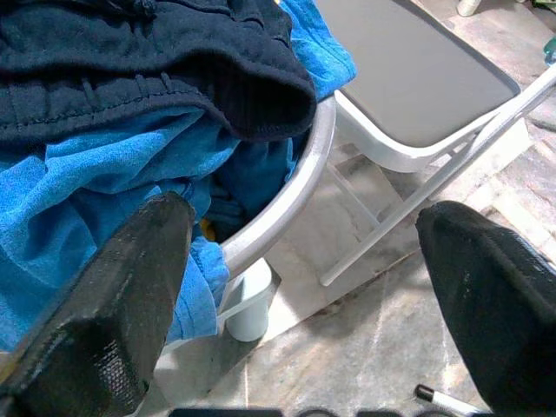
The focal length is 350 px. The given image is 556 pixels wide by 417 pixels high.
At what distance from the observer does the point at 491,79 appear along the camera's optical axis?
60.8cm

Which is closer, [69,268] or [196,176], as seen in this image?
[69,268]

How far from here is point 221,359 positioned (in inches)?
27.70

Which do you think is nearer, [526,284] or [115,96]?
[526,284]

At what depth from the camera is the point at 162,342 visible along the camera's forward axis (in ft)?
0.265

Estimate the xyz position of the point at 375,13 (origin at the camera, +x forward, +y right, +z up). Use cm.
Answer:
(64.0, 17.3, 35.9)

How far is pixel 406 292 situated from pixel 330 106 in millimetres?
709

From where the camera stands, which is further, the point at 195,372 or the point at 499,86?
the point at 195,372

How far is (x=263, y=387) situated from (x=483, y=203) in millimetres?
770

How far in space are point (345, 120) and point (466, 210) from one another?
1.363 ft

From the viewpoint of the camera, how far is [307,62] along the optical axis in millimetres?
245

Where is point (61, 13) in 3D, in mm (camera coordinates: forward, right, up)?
(130, -84, 73)

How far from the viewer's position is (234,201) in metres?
0.204

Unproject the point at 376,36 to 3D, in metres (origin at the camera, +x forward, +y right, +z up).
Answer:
(0.593, 0.162, 0.293)

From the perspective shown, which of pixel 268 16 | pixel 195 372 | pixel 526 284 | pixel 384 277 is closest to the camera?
pixel 526 284

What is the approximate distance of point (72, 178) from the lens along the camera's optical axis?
11.5cm

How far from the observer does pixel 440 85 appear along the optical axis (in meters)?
0.555

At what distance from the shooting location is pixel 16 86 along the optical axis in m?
0.123

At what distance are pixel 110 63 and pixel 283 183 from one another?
0.370ft

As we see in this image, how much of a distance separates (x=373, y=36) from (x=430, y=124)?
0.206 metres

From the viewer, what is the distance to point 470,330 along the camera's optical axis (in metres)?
0.078

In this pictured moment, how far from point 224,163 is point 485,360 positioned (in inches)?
5.74

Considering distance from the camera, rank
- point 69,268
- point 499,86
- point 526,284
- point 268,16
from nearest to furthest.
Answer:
point 526,284 → point 69,268 → point 268,16 → point 499,86
